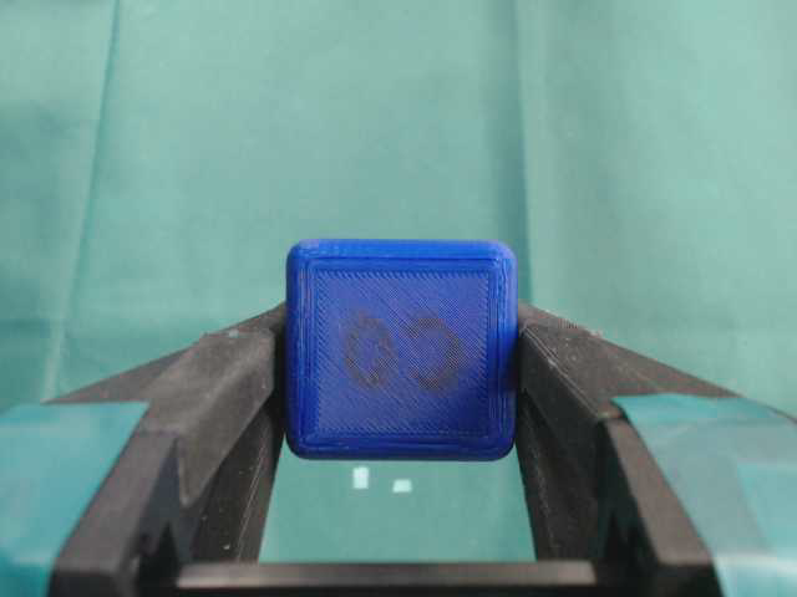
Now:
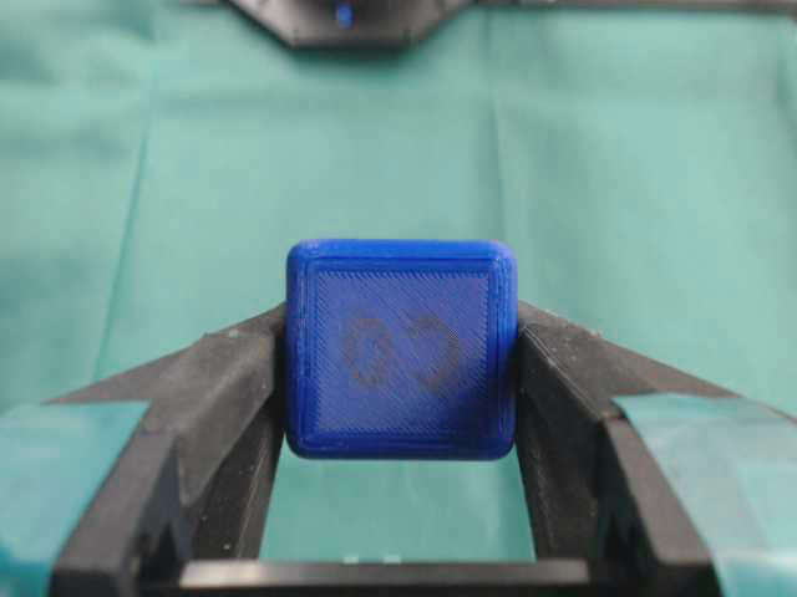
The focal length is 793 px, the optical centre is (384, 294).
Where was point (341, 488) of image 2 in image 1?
hidden
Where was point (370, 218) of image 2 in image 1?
[371, 69]
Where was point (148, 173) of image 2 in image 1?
[126, 17]
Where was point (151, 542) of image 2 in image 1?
on the gripper
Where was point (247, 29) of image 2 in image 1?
out of view
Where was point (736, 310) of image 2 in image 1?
[762, 174]
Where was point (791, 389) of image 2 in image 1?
out of view
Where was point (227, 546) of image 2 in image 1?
on the gripper
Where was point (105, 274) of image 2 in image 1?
[85, 133]
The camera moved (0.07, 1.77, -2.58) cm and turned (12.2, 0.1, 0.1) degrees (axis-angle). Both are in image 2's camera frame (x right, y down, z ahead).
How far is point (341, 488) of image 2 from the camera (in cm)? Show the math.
Match in image 1: hidden, so can't triangulate
Depth by eye ≈ 41.5 cm
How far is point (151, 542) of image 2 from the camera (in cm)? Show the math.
Match in image 1: it moves with the camera, so can't triangulate
Depth by eye ≈ 9.0 cm
